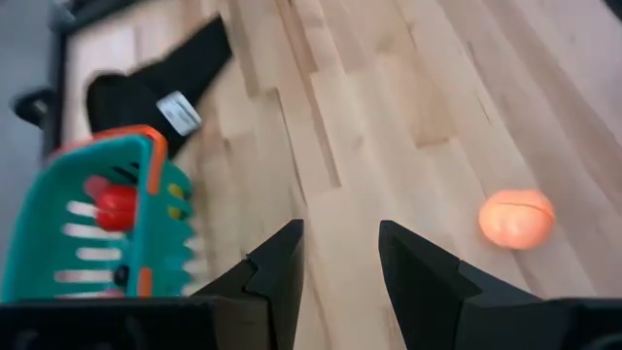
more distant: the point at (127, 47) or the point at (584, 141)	The point at (127, 47)
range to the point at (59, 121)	0.499 m
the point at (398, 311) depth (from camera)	0.089 m
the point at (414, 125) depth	0.341 m
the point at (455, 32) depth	0.359 m
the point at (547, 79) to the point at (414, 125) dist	0.137 m
